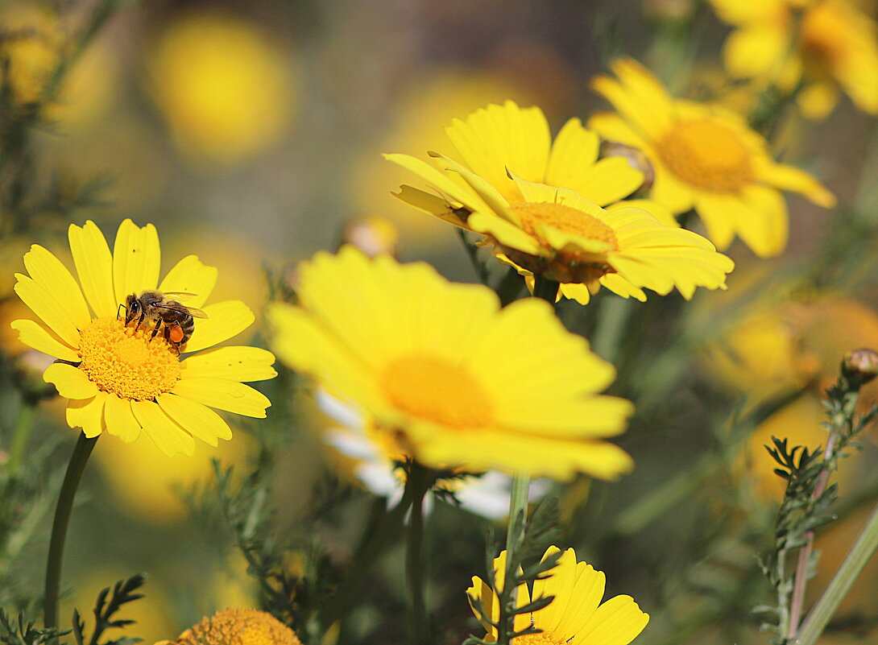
Who's farther from the camera here, the yellow flower petal at (440, 182) or the bee at (163, 315)?

The bee.

If you stretched a string from the spot at (94, 397) straight to the blurred yellow flower at (452, 368), how long would it be?

0.061 m.

How much is the distance from the flower center disc at (436, 391) to the bee at (163, 315)?

0.070 m.

